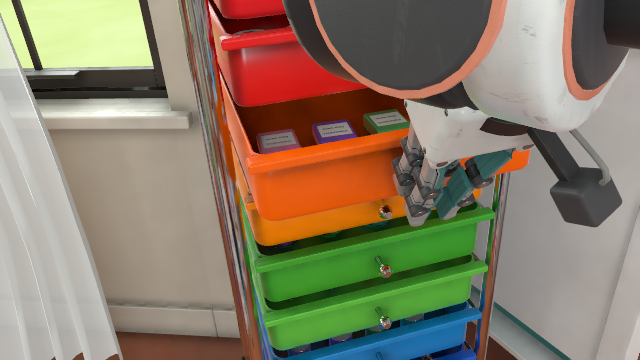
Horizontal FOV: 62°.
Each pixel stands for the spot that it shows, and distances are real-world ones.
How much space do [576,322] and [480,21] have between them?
0.863 metres

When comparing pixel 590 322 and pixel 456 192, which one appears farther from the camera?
pixel 590 322

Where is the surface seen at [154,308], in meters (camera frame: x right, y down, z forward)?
(-0.377, 0.293, 1.217)

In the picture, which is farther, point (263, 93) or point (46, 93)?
point (46, 93)

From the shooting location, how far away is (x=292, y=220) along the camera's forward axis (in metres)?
0.562

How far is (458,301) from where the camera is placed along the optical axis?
27.47 inches

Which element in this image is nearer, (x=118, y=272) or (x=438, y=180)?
(x=438, y=180)

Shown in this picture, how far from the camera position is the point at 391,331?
2.245 ft

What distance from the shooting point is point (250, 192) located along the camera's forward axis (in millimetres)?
542

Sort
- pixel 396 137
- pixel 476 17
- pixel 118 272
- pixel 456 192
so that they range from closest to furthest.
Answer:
pixel 476 17 → pixel 456 192 → pixel 396 137 → pixel 118 272

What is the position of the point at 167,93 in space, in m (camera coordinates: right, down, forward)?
(-0.289, -0.164, 1.015)

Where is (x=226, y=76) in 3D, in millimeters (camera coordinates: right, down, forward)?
(-92, -101, 524)

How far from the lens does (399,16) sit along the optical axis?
4.99 inches

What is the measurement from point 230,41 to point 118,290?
94.1 centimetres

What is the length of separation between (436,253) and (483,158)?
0.281 meters

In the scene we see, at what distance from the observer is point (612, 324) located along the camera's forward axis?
2.565ft

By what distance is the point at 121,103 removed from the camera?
3.309 feet

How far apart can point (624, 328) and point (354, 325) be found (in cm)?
40.8

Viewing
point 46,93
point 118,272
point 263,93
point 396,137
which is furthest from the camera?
point 118,272

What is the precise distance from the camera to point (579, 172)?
0.947 ft

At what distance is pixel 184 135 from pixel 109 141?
0.498 ft

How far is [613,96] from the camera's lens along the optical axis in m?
0.678

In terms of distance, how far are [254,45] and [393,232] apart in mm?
266
